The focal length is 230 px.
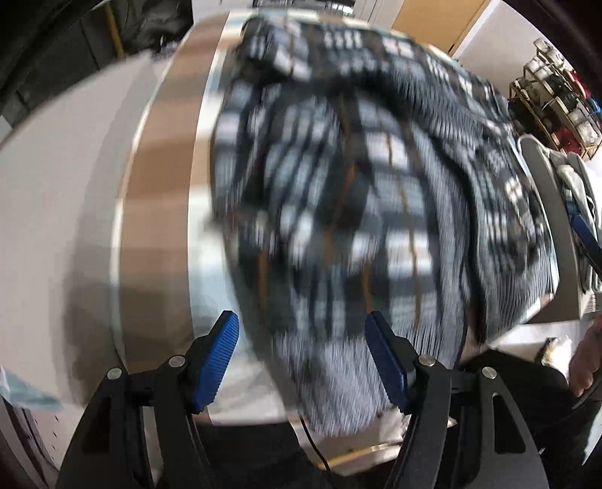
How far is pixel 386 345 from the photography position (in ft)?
0.28

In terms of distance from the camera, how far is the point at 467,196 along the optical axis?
194 millimetres

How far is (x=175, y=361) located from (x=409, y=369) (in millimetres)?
85

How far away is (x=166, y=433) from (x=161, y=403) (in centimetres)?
1.2

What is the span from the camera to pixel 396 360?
2.93 inches

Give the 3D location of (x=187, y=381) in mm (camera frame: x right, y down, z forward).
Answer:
(-38, 43, 64)

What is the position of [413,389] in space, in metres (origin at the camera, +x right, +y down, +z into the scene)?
(0.039, 0.046, 0.063)

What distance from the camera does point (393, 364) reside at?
0.07 metres

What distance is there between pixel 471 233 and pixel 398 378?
0.655 feet

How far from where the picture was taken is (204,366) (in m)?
0.07

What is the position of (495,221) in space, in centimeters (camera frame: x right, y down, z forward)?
(23.2, -4.2, 19.8)

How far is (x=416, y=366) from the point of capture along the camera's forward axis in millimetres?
69

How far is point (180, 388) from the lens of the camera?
0.194ft

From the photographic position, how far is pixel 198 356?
0.248 feet

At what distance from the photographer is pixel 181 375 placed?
0.07 metres
